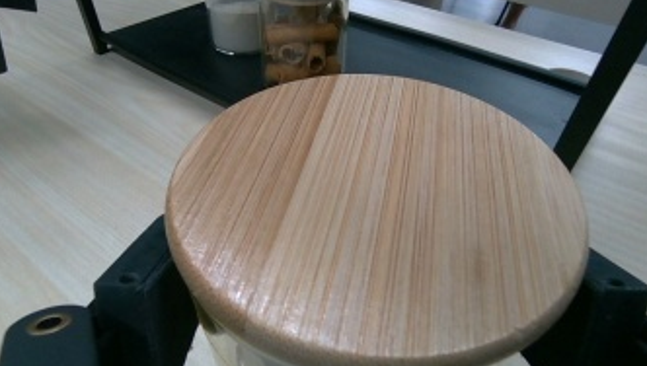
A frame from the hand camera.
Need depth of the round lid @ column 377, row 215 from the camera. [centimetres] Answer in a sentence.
The range from the camera to the round lid @ column 377, row 215 is 7.0 centimetres.
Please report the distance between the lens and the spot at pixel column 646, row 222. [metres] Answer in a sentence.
The spot at pixel column 646, row 222 sits 0.279 metres from the camera.
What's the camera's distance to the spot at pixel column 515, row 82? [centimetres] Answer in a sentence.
The z-distance from the camera to the spot at pixel column 515, row 82 is 40.6 centimetres.
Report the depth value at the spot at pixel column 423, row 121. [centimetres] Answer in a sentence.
From the lens, the spot at pixel column 423, row 121 is about 9.0 centimetres away.
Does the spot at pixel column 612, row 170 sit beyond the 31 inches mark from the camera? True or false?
false
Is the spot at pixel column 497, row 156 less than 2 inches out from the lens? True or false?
false
